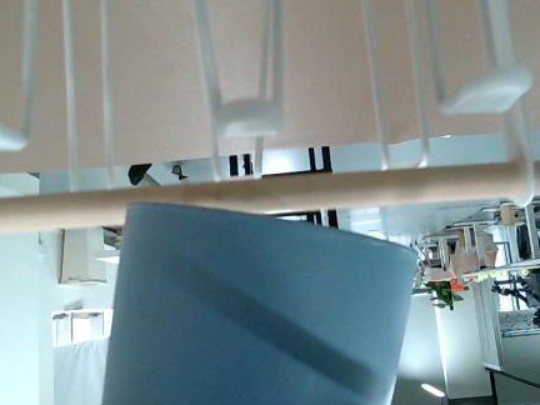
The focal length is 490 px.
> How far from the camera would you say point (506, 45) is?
154 millimetres
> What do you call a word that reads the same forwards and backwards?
A palindrome
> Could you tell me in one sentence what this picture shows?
An upside-down-looking view of a room, with a blue-grey tapered cup close to the camera beside a white wire rack with a wooden bar.
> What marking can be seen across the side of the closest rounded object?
A darker diagonal band, like a shadow
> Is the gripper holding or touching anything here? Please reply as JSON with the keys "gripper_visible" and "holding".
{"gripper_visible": false, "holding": "can't tell"}
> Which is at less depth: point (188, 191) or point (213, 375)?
point (213, 375)
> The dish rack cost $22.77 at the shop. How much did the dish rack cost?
$22.77
